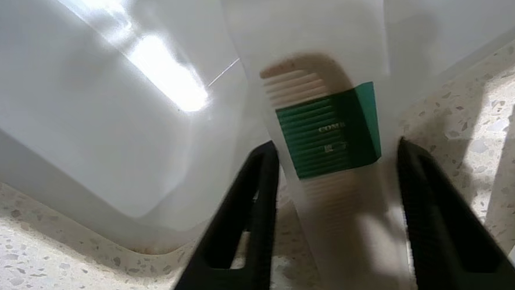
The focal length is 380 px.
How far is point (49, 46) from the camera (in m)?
0.170
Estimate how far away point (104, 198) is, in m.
0.161
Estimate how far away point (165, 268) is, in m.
0.163
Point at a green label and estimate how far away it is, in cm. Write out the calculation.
Position in the image: (328, 125)
Opposite edges: (287, 147), (377, 120)
Apparent size = √((377 − 287)² + (147 − 120)²) = 94 px
Real size ≈ 3.0 cm
Distance = focal length × real size / apparent size = 380 × 3.0 / 94 = 12.1 cm
